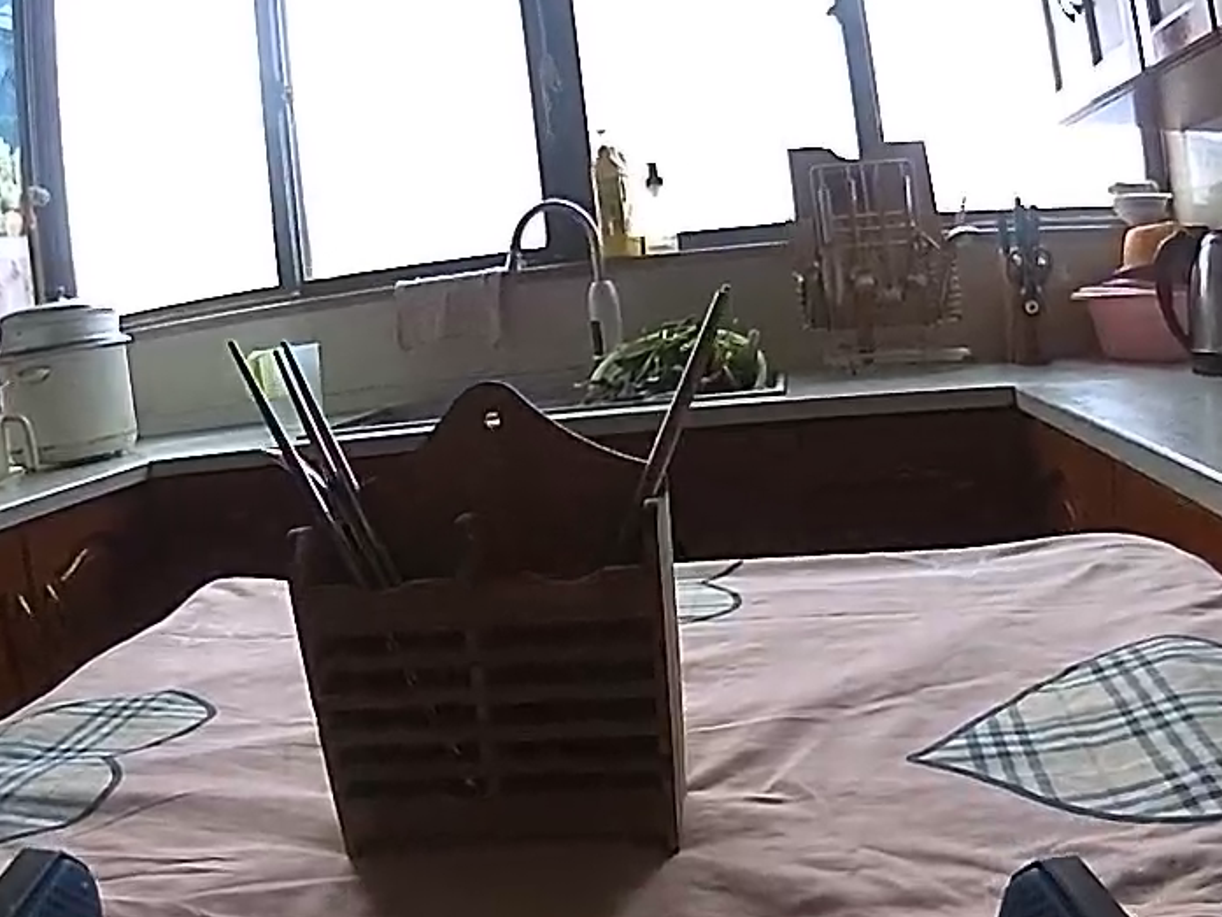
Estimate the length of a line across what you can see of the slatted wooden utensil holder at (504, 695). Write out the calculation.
True span ≈ 14.7 cm
Opposite edges: (299, 634), (672, 613)
Span in the image = √((672 − 299)² + (634 − 613)²) = 374 px
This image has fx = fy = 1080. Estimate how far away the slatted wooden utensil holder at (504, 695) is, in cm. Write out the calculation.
Distance = focal length × true span / span in the image = 1080 × 14.7 / 374 = 42.4 cm
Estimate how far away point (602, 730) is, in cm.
41.4
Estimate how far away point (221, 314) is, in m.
2.392
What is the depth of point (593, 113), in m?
2.253
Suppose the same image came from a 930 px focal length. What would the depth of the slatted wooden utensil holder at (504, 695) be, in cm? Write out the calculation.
Distance = focal length × true span / span in the image = 930 × 14.7 / 374 = 36.6 cm
